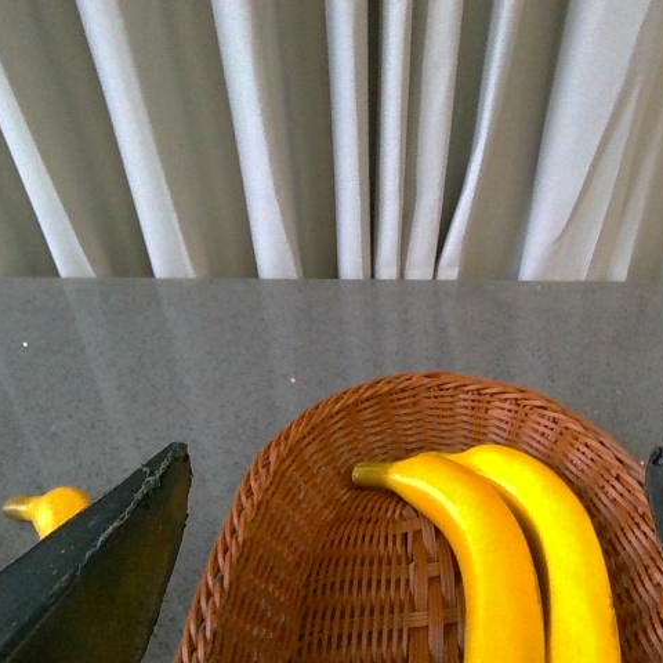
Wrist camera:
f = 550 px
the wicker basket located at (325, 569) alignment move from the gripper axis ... Left: 3.7cm, down: 21.2cm.
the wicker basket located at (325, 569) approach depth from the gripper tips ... 13.6cm.
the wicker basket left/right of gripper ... Left.
